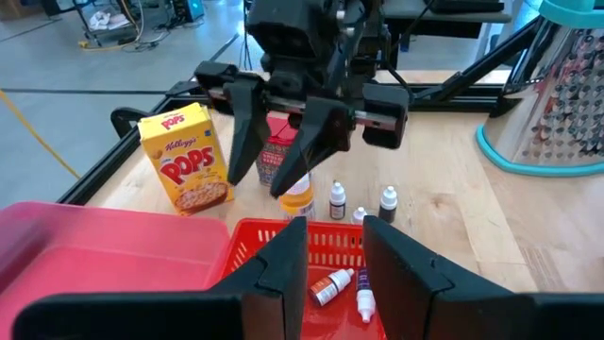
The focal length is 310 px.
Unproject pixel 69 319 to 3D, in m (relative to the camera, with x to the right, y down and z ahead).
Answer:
(-0.028, 0.018, 0.036)

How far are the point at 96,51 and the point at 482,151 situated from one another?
4.478m

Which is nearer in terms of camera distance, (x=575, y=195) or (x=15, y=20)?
(x=575, y=195)

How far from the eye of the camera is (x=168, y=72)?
3.002 metres

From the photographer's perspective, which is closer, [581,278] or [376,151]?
[581,278]

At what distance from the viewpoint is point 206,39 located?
12.207 ft

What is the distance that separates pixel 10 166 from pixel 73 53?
7.784 feet

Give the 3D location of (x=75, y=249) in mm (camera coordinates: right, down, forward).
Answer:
(-264, 88, 349)

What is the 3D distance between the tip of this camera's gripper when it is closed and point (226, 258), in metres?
0.177

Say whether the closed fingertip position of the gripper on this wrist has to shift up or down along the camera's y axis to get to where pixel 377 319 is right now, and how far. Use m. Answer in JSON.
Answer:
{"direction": "down", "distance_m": 0.109}

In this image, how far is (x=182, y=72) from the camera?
2.976 meters

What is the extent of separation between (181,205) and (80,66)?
390.3 centimetres

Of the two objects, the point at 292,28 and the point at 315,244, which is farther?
the point at 315,244

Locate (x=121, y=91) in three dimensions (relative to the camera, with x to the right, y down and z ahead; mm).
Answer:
(-1647, -738, 2724)

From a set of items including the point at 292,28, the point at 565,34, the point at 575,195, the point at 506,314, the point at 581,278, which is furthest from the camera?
the point at 575,195

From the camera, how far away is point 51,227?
1.100ft

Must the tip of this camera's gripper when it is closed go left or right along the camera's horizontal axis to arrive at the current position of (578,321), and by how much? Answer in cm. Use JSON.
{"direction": "right", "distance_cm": 2.2}

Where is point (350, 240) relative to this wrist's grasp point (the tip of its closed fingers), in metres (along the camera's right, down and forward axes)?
(0.033, 0.043, 0.176)

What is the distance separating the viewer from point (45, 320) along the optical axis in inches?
1.44

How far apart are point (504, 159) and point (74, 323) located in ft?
1.552

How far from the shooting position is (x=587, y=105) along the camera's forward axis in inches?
13.37

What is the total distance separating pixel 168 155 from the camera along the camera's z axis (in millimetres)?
321

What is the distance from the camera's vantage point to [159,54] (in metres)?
3.431

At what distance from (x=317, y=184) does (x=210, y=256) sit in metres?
0.162

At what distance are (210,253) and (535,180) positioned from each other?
1.324 feet

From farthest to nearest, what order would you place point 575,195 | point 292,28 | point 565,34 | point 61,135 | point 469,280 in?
1. point 61,135
2. point 575,195
3. point 565,34
4. point 292,28
5. point 469,280

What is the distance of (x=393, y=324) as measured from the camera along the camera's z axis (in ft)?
0.257
